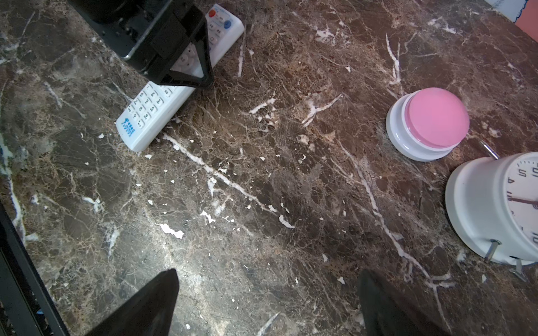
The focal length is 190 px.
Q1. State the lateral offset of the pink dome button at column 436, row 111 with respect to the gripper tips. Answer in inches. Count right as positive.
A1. 7.9

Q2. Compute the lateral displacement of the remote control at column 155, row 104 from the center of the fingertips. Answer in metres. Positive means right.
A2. -0.123

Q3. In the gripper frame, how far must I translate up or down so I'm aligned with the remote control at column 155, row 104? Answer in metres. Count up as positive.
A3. 0.058

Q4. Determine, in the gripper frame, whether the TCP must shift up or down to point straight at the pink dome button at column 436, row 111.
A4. up

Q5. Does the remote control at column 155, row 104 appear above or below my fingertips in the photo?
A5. above

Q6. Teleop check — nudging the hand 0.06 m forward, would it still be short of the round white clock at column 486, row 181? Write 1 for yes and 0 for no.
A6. 1

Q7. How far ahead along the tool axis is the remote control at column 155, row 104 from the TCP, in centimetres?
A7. 16.4

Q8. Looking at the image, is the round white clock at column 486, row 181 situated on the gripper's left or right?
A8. right

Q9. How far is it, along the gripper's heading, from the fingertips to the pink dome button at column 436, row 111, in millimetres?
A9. 165

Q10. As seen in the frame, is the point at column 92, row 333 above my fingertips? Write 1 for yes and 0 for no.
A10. 0

